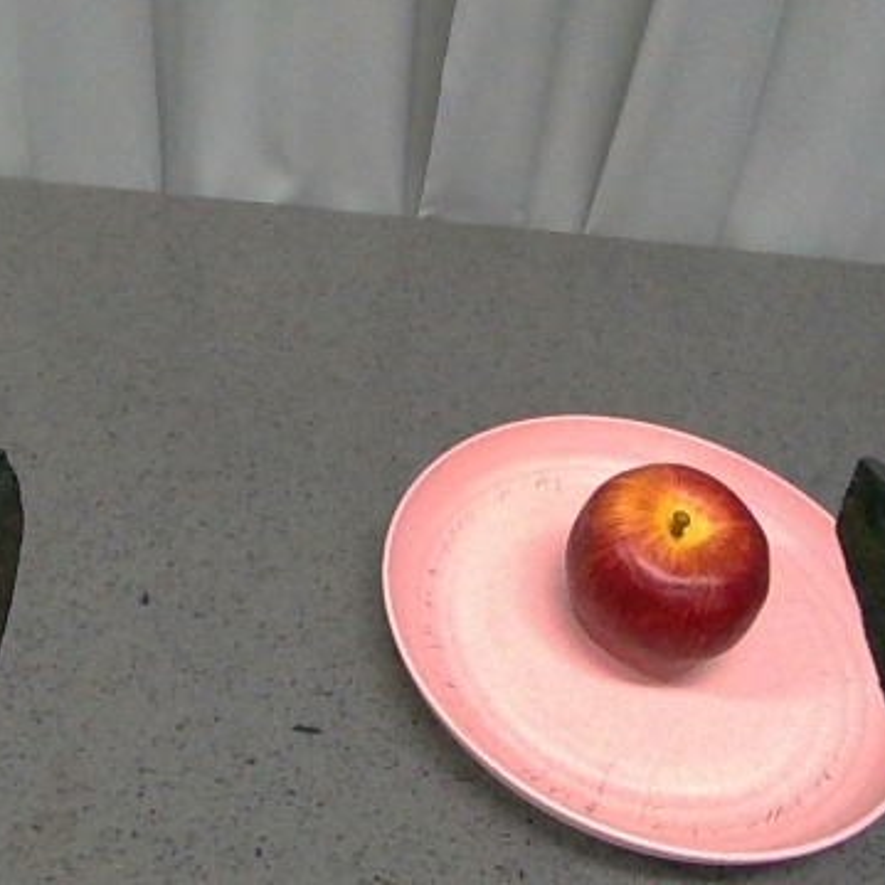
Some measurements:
[request] Along the approach vector, what's the offset from the TCP to the apple (meters)?
[reply] 0.206 m
[request] Up or down in my own frame, to aim at the apple?
[reply] down
[request] For the apple, what's the left/right correction for the gripper (meters)?
[reply] 0.122 m to the right
[request] Estimate the sideways and vertical offset of the plate at (x=758, y=760) from the gripper's line of sight. (in meters)
[reply] 0.157 m to the right, 0.278 m down
[request] how much further forward from the gripper tips to the plate at (x=758, y=760)
(in meters)
[reply] 0.164 m
